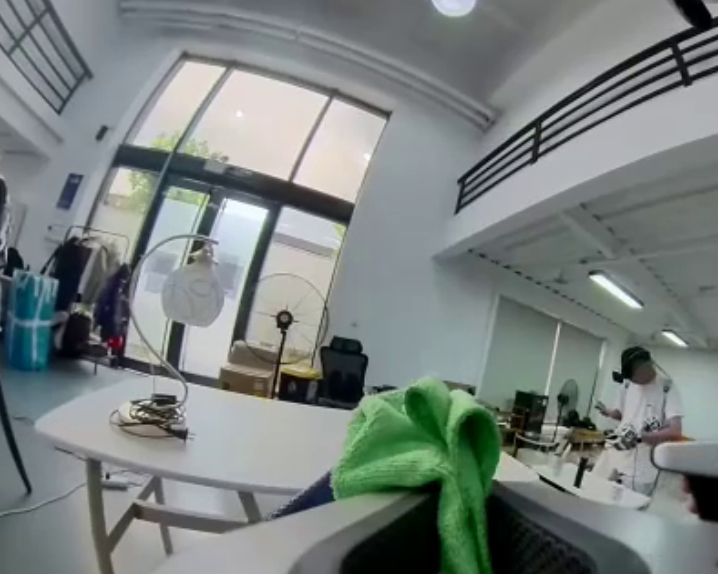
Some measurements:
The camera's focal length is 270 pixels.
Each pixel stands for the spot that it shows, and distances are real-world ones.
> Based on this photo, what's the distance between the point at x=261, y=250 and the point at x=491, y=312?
~3.26 m.
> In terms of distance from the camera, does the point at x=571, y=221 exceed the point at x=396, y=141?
No.
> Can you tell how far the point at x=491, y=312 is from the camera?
~3.78 m.
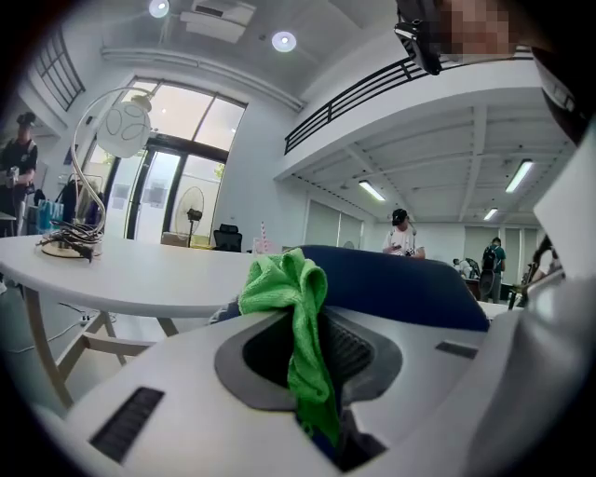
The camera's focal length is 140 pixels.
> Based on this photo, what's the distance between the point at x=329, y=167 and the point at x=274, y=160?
~1.42 m.
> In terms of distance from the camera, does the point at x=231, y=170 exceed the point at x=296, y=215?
No.
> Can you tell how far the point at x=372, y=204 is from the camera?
~4.78 m.
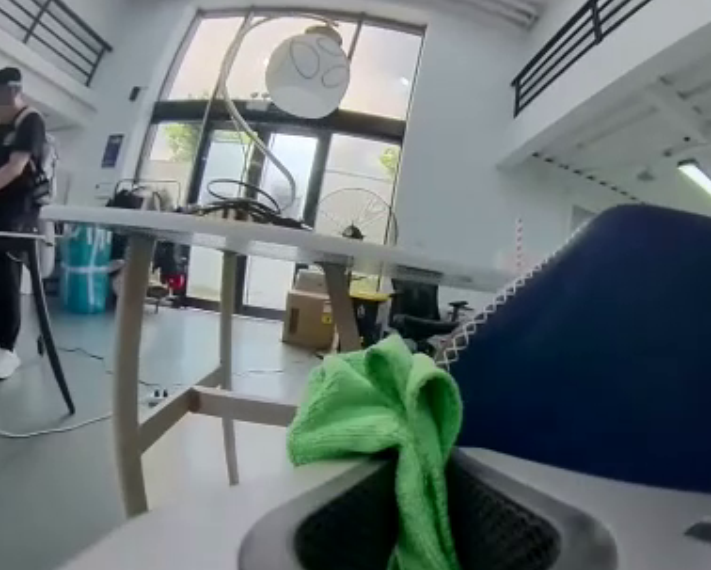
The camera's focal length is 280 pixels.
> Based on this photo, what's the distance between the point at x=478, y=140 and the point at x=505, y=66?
~1.32 m.
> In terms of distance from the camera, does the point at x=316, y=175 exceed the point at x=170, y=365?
Yes.
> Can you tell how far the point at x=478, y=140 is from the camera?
~3.13 m.
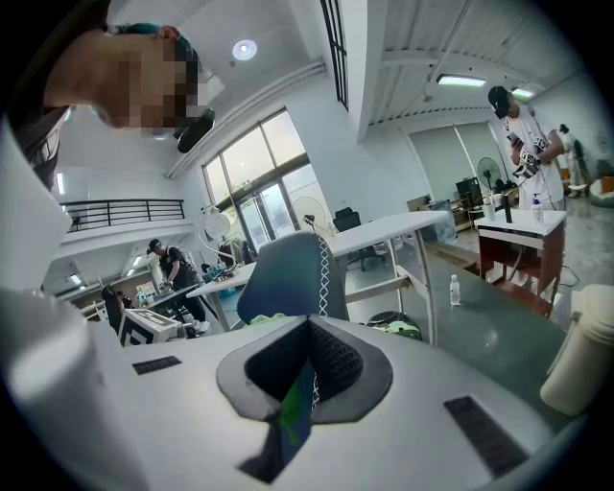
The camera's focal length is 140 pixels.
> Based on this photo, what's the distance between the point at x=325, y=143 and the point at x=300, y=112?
~1.19 m.
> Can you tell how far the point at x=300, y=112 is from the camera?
~2.99 m.
